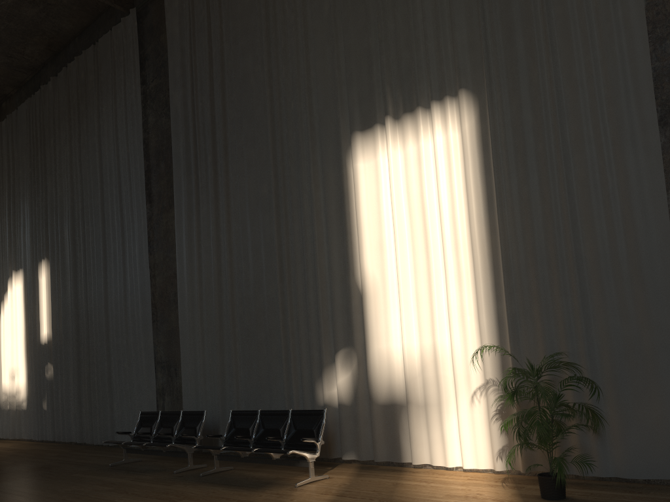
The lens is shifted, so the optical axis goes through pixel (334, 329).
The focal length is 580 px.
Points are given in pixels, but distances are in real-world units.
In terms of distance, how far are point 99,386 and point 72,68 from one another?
7.23 m

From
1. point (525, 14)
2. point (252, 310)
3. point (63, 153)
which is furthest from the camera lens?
point (63, 153)

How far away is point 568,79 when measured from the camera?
5923 mm

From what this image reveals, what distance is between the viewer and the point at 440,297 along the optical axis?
688 cm

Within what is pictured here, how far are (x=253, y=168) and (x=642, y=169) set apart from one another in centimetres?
559

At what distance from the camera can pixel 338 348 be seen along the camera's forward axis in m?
7.81

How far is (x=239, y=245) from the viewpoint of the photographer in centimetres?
926

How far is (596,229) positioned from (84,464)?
8.57 meters

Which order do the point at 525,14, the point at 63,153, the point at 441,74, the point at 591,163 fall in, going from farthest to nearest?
the point at 63,153 → the point at 441,74 → the point at 525,14 → the point at 591,163

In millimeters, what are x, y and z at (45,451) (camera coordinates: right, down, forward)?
(-6126, 2598, 12166)

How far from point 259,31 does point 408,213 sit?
4213 mm

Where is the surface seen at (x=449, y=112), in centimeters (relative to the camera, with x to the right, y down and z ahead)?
(136, -256, 679)

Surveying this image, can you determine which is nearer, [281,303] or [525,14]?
[525,14]

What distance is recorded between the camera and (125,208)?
1145 centimetres

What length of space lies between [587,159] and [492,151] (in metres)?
1.02

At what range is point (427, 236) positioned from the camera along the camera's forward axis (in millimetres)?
6949

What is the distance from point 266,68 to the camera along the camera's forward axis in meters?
8.78

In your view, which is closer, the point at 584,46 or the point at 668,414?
the point at 668,414

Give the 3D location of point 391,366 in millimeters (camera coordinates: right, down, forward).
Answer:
(715, 477, 7265)

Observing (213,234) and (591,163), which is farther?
(213,234)

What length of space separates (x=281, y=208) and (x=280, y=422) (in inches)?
129

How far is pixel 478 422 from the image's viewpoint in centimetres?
651

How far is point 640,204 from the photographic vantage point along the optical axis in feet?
17.9
